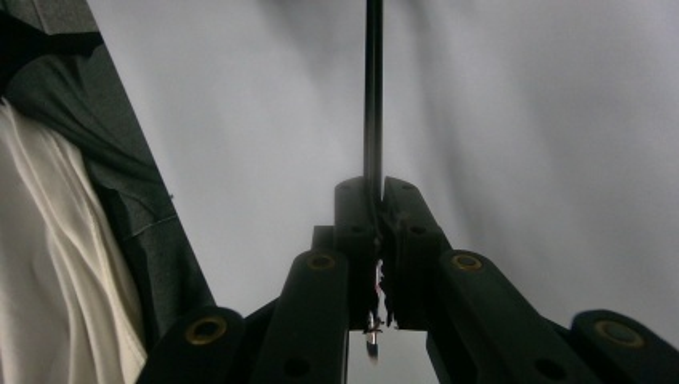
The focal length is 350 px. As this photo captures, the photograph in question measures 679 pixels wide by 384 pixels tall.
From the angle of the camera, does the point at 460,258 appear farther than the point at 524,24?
No

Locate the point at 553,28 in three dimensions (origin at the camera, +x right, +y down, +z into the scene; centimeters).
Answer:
(9.3, -7.1, 14.9)

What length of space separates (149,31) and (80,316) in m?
0.213

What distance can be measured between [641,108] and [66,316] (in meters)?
0.373

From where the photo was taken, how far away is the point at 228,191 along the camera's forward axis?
0.196 metres

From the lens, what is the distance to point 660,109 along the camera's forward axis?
141mm

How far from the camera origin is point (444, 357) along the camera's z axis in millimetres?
70

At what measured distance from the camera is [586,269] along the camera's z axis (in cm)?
15.2

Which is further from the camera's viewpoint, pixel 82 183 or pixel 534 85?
pixel 82 183

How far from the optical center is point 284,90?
0.599 ft

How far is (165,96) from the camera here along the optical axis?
0.201 meters

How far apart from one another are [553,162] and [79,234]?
1.024 feet

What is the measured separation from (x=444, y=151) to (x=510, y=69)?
1.78 inches

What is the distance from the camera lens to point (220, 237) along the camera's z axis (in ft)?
0.656

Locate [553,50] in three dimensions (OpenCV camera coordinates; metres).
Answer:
(0.093, -0.062, 0.149)

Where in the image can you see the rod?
(372, 88)

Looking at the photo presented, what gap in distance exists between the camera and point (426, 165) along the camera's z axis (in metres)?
0.166

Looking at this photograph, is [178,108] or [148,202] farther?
[148,202]
